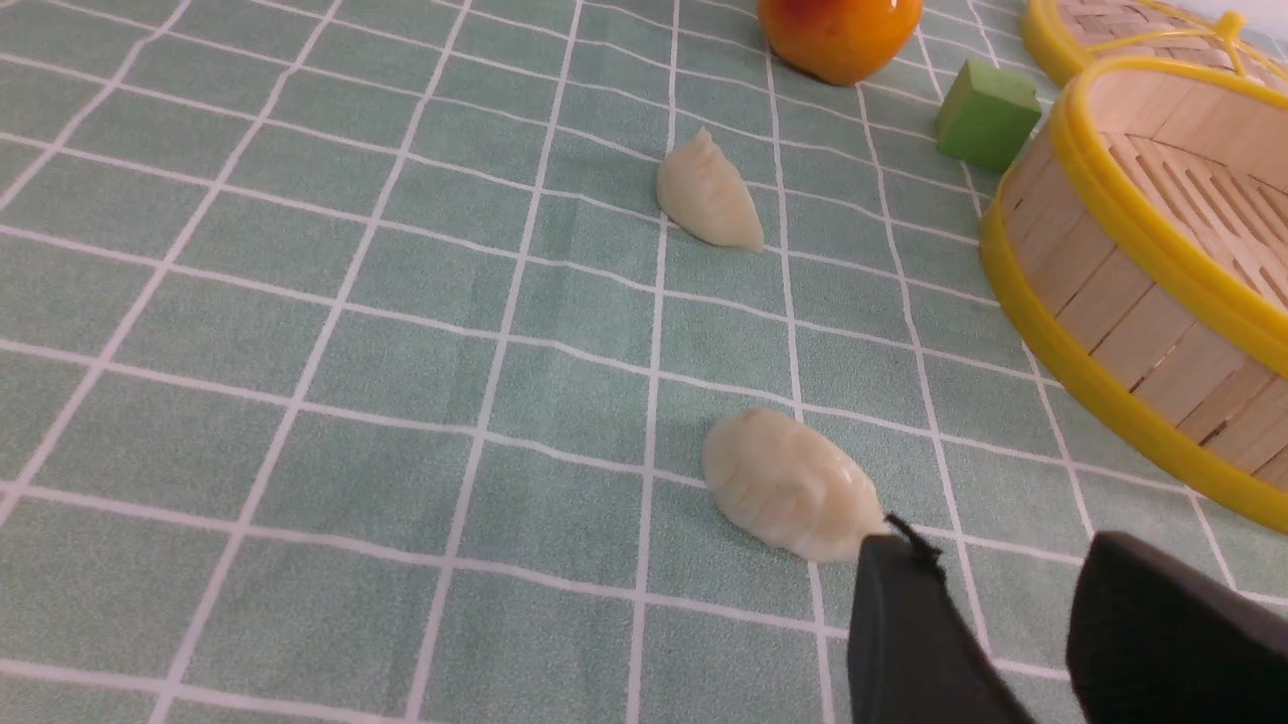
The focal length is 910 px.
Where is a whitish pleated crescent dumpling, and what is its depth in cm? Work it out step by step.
Position in the image: (787, 485)
Edges: (763, 542), (825, 438)
Size in the image = √((825 - 763)² + (542 - 438)²) = 121 px
Actual size ≈ 3.6 cm
Distance from the camera = focal length · actual size / size in the image = 910 · 3.6 / 121 = 27.1 cm
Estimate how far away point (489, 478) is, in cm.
24.2
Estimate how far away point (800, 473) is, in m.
0.254
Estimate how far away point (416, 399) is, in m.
0.253
